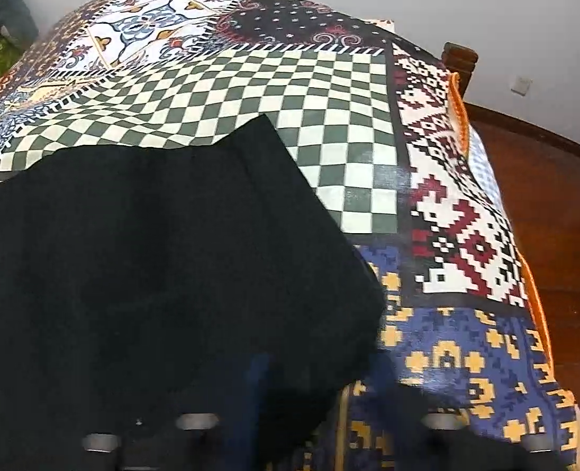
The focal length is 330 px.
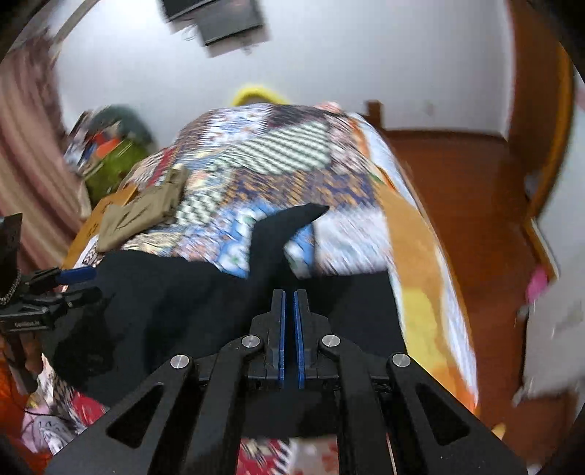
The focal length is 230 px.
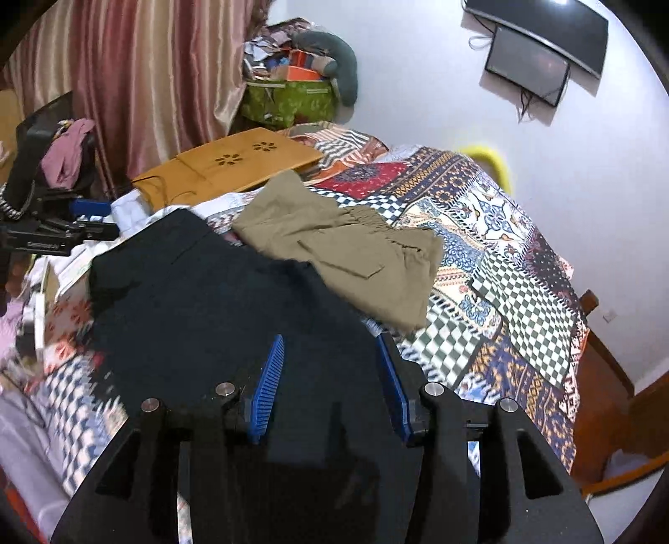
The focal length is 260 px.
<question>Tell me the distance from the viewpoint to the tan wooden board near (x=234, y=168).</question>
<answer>0.630 meters</answer>
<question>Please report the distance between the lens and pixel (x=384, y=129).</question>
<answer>1.383 meters</answer>
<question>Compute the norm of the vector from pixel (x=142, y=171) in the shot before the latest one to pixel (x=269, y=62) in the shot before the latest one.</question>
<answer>1.015 meters</answer>
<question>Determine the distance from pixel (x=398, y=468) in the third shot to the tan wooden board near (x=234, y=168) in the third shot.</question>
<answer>0.724 meters</answer>
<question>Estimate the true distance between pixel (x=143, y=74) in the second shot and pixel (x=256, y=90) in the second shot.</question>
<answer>0.906 meters</answer>
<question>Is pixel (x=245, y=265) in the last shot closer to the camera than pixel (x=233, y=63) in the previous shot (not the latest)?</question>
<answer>yes</answer>
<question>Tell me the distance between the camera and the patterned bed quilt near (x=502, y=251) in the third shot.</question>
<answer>0.460 meters</answer>
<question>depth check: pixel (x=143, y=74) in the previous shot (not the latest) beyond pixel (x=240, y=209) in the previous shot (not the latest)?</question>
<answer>yes</answer>
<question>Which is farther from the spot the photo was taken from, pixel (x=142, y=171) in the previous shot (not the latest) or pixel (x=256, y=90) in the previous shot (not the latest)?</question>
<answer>pixel (x=256, y=90) in the previous shot (not the latest)</answer>
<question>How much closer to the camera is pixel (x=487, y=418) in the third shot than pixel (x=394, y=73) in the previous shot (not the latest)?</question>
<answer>0.987 meters</answer>
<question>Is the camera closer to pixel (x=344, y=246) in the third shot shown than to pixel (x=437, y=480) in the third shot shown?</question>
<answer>no</answer>
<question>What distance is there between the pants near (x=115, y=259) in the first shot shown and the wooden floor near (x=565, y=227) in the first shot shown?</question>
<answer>1.368 meters</answer>
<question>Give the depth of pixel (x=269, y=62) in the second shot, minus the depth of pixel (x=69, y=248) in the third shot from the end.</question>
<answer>0.960 meters</answer>
